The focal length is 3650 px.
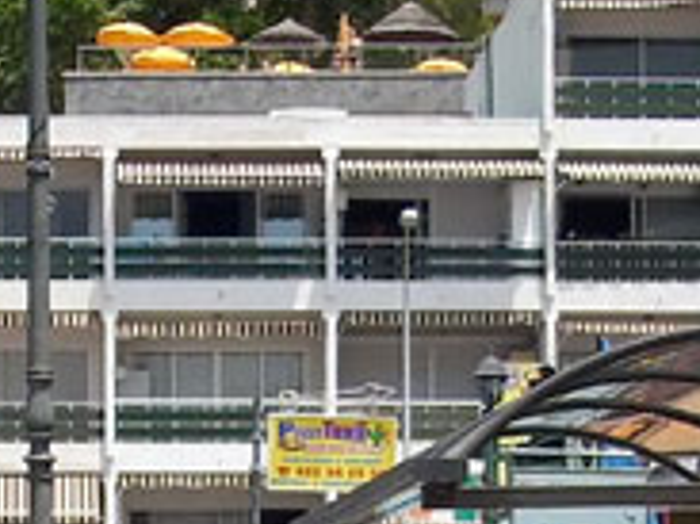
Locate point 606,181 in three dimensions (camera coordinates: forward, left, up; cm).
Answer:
(5990, -420, 132)

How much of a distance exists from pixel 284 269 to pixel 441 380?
11.0 ft

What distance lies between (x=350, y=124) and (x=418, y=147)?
1.18m

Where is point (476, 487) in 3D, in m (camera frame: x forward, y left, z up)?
(13.35, -0.46, -0.83)

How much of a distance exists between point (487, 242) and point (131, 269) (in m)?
5.87

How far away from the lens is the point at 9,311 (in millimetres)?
59343

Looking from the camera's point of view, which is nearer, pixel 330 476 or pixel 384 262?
pixel 330 476

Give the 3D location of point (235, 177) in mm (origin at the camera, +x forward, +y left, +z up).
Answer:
(59847, 1886, 1382)

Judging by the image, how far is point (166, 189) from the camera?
6043 cm

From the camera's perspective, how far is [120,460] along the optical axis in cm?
5888

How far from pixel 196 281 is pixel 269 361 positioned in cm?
200

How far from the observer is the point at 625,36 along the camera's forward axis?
6129 cm

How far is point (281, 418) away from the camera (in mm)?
30051

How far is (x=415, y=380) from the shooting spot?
60.7m

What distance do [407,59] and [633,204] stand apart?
7.39 meters

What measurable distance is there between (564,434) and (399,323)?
1795 inches

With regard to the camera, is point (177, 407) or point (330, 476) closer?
point (330, 476)

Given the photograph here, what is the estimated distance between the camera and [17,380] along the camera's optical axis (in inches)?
2414

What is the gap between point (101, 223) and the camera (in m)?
60.0

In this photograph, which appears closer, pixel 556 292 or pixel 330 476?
pixel 330 476

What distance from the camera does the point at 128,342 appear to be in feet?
196
